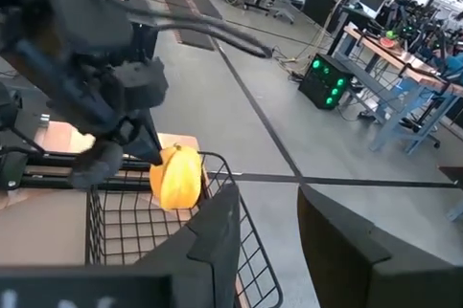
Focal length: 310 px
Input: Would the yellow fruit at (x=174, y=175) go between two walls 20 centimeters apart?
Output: Yes.
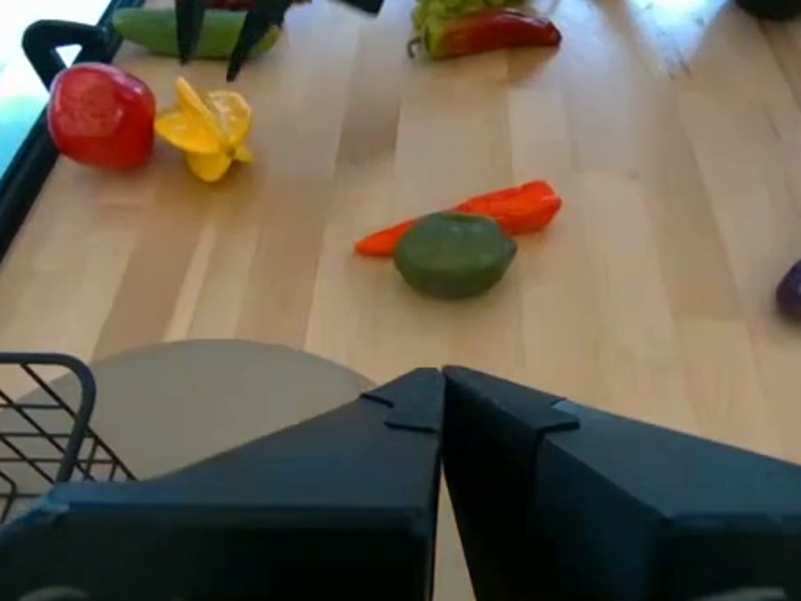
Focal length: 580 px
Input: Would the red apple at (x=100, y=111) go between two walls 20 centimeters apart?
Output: Yes.
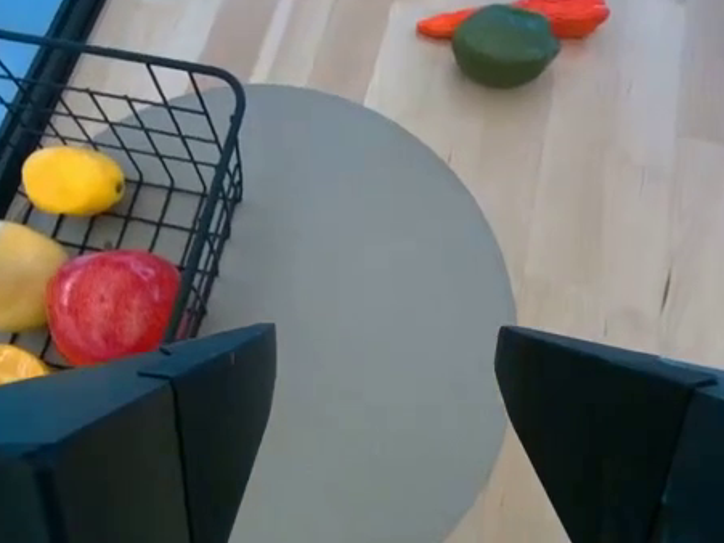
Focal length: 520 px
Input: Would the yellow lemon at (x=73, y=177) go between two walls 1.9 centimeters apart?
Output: No.
